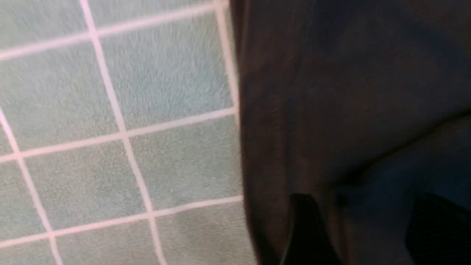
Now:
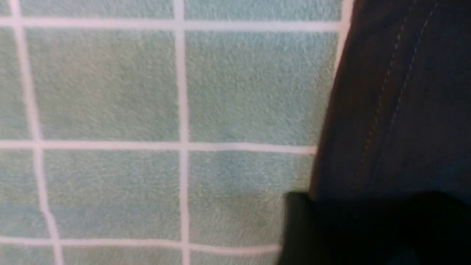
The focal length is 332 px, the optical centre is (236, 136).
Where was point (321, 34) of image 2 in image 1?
[223, 117]
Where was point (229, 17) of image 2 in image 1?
[156, 122]
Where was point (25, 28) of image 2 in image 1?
[24, 158]
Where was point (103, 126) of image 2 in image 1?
[91, 212]
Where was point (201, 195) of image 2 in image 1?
[172, 247]
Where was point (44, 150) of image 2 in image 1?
[56, 237]
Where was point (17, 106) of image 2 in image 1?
[30, 210]
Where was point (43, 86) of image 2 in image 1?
[44, 194]
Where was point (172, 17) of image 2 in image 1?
[118, 130]
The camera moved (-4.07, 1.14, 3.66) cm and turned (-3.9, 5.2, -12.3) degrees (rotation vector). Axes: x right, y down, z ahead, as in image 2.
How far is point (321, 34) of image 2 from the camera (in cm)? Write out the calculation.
Same point in image 1: (223, 117)
Lens distortion: small
Without the rotation = (223, 117) rotated by (3.9, -5.2, 12.3) degrees = (200, 89)
Parallax in x = 200 - 321 = -121 px
Pixels from centre = 200 - 236 = -36 px
Depth = (focal length × move right - pixels from centre × move ahead) / parallax = (332 × (-4.07) - (-36) × 3.66) / (-121) = (-1351.24 - (-131.76)) / (-121) = -1219.48 / (-121) = 10.1 cm
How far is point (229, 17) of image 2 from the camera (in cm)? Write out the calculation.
Same point in image 1: (156, 122)
Lens distortion: small
Without the rotation = (156, 122) rotated by (3.9, -5.2, 12.3) degrees = (130, 78)
Parallax in x = 130 - 229 = -99 px
Pixels from centre = 130 - 236 = -106 px
Depth = (focal length × move right - pixels from centre × move ahead) / parallax = (332 × (-4.07) - (-106) × 3.66) / (-99) = (-1351.24 - (-387.96)) / (-99) = -963.28 / (-99) = 9.7 cm
